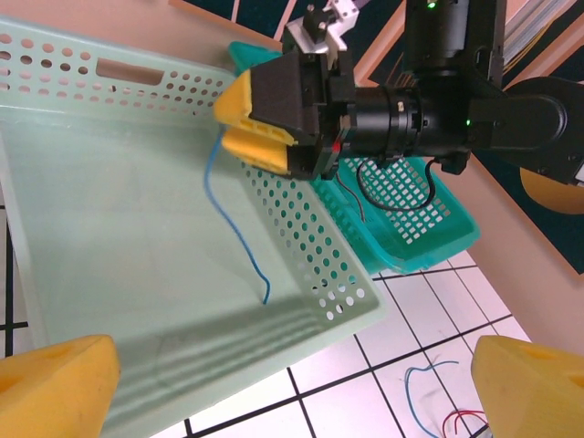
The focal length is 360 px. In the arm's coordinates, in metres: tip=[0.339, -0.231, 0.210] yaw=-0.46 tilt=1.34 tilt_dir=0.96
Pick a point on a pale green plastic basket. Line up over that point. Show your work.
Pale green plastic basket: pixel (129, 255)
Spot straight below the gripper: below the image
Offset right in the image ≈ -0.046 m
Offset up in the image ≈ 0.161 m
Image right, in the arm's axes = (cos(yaw), sin(yaw)) = (cos(-0.46), sin(-0.46)) = (0.896, -0.444)
Image up, in the arm's axes = (-sin(yaw), cos(yaw)) = (0.444, 0.896)
Move = offset right * image right + offset up * image up = -0.046 * (0.896, -0.444) + 0.161 * (0.444, 0.896) = (0.030, 0.165) m
Target = tip + move = (0.339, -0.231) + (0.030, 0.165) = (0.369, -0.066) m
Distance to move = sqrt(0.030^2 + 0.165^2) = 0.168 m
Lined up already (within 0.02 m)? 0.168 >= 0.02, so no
